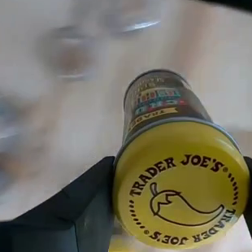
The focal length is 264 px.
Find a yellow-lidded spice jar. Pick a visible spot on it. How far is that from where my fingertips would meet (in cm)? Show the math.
Where the fingertips would meet: pixel (178, 168), depth ≈ 10.9 cm
Yellow-lidded spice jar: pixel (179, 181), depth ≈ 8.7 cm
Forward = object depth - fingertip depth = 8.7 - 10.9 = -2.2 cm
Right of the fingertips ≈ -0.1 cm
Down from the fingertips ≈ 0.1 cm
Total distance = √(forward² + right² + down²) = √((-2.2)² + (-0.1)² + 0.1²) = 2.2 cm
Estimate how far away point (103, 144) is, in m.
0.262
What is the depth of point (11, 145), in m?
0.245
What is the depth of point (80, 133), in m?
0.255
